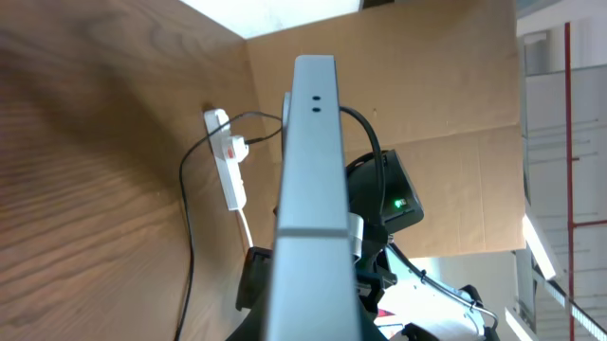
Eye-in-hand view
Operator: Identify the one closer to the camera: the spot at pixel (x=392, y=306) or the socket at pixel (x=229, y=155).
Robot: the spot at pixel (x=392, y=306)
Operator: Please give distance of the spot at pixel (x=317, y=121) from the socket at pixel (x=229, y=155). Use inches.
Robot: 20.2in
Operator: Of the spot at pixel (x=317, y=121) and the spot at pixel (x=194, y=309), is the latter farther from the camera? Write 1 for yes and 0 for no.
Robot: 1
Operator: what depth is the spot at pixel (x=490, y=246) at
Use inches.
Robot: 40.1in
